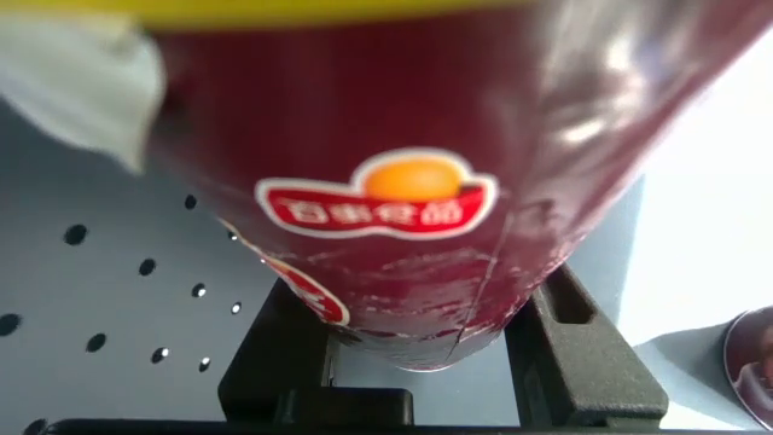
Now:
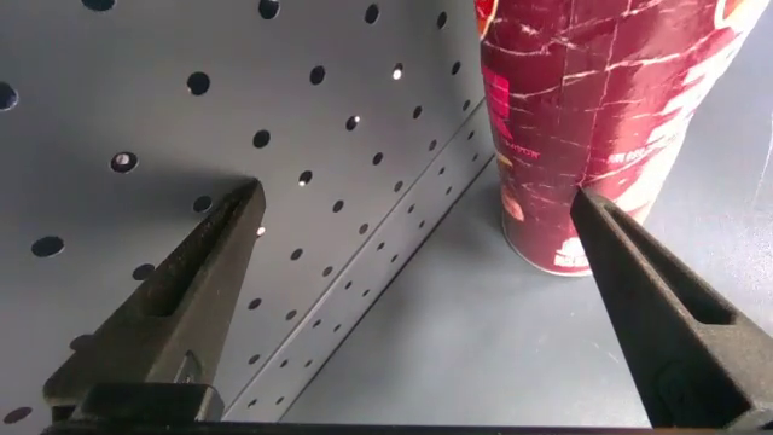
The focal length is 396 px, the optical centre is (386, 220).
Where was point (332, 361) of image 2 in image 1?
out of view
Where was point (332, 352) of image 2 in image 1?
out of view
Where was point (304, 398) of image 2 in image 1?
out of view
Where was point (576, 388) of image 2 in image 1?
out of view
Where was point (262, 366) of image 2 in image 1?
out of view
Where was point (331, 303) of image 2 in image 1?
out of view
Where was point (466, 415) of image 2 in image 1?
out of view
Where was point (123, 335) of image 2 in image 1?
on the gripper
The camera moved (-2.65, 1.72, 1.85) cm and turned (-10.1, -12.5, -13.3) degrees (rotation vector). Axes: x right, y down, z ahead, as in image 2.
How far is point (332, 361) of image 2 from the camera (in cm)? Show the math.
Same point in image 1: out of view, so can't triangulate
Depth ≈ 22.4 cm
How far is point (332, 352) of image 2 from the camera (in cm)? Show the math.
Same point in image 1: out of view, so can't triangulate
Depth ≈ 22.4 cm
